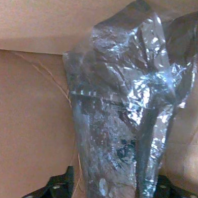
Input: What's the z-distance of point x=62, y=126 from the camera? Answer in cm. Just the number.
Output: 25.9
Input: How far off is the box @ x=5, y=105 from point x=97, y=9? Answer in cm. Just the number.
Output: 13.6
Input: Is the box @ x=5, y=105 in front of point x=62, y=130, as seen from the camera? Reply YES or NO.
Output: YES.
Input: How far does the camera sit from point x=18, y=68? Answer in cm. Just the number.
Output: 22.1
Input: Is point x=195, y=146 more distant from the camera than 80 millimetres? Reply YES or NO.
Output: YES.
